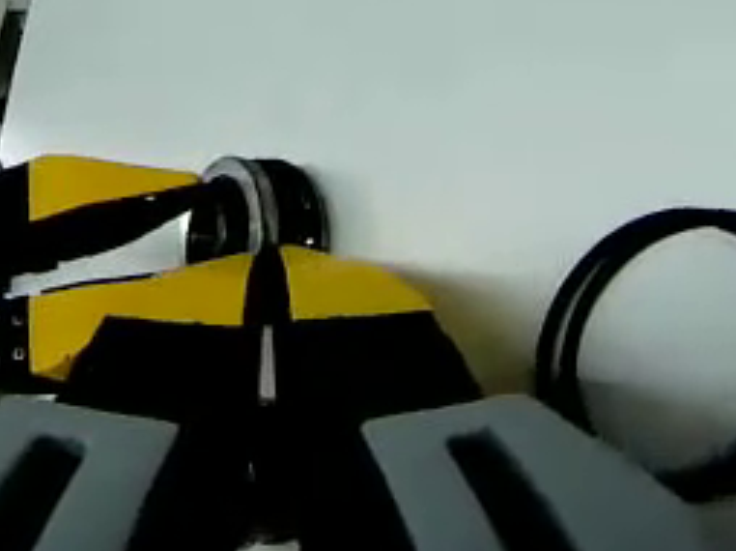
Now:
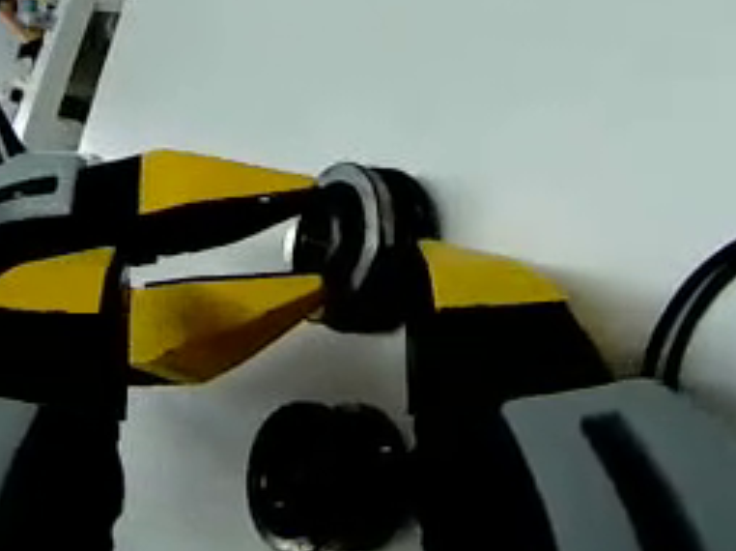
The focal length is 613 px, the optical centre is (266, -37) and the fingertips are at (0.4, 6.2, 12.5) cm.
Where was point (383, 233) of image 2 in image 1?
[267, 227]
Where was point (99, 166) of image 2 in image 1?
out of view
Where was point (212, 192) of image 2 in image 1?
[99, 195]
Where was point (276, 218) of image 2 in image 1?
[168, 215]
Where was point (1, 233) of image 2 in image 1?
out of view
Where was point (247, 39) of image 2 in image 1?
[143, 29]
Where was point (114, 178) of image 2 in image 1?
[4, 187]
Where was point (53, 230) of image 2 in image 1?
out of view
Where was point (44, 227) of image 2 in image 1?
out of view
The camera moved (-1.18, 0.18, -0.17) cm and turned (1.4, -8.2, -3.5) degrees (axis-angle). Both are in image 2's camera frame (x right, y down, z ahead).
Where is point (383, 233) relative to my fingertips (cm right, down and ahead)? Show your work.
In image 1: (267, 227)
Lens distortion: too large to triangulate
Estimated depth: about 12.6 cm
Right of the camera: about 2.6 cm
Down from the camera: about 6.1 cm
Offset = (right, down, depth) - fingertips = (2.6, 6.1, 12.6) - (0.4, 6.2, 12.5) = (2.2, -0.1, 0.1) cm
Between the fingers? maybe
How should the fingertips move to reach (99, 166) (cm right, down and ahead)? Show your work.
In image 1: out of view, so can't triangulate
Estimated depth: about 16.5 cm
Right of the camera: about -4.8 cm
Down from the camera: about 5.9 cm
Offset = (right, down, depth) - fingertips = (-4.8, 5.9, 16.5) - (0.4, 6.2, 12.5) = (-5.2, -0.3, 4.0) cm
Between the fingers? no
